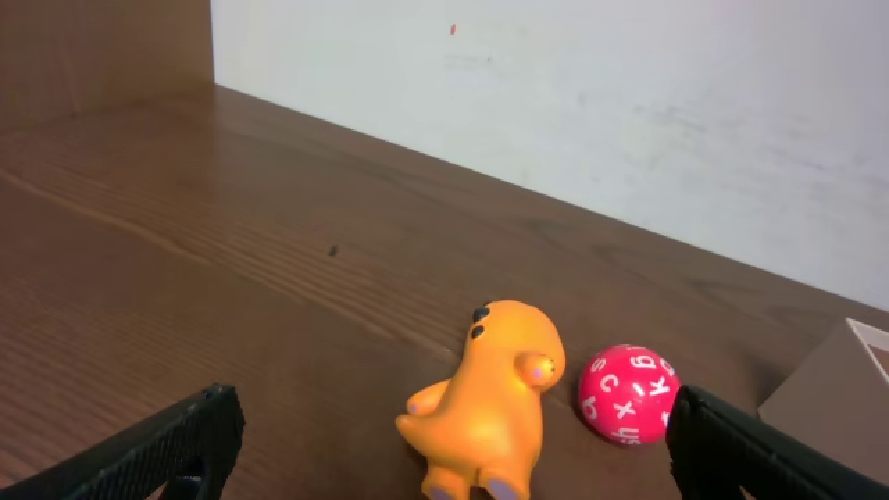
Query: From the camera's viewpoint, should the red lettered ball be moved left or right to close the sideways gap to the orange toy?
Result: left
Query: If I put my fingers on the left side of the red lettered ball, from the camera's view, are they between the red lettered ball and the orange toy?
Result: yes
